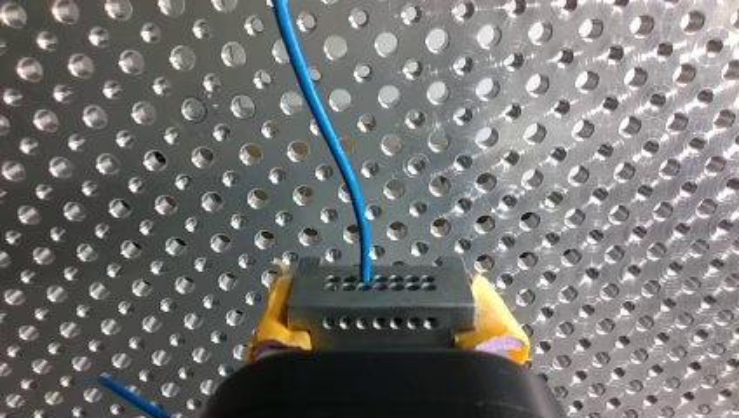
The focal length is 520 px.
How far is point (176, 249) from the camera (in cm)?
24.2
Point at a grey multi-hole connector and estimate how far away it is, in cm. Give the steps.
Position in the image: (406, 309)
Endpoints: (288, 303), (473, 303)
Size in the image = 473 - 288 = 185 px
True size ≈ 4.1 cm
Depth = focal length * true size / size in the image = 520 * 4.1 / 185 = 11.5 cm
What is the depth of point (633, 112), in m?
0.221
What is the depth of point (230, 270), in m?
0.245
